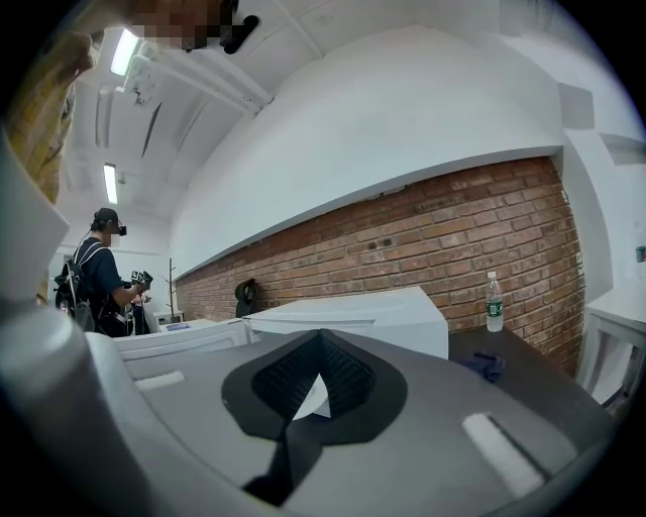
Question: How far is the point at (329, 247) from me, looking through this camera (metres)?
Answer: about 0.819 m

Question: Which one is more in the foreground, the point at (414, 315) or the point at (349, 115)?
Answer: the point at (414, 315)

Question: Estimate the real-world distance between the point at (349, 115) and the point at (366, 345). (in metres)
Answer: about 1.002 m

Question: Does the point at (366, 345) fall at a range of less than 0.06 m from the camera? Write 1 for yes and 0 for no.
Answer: 0

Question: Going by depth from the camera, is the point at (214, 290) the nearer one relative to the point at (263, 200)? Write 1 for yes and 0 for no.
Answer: 0

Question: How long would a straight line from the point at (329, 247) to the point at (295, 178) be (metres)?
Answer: about 0.441 m

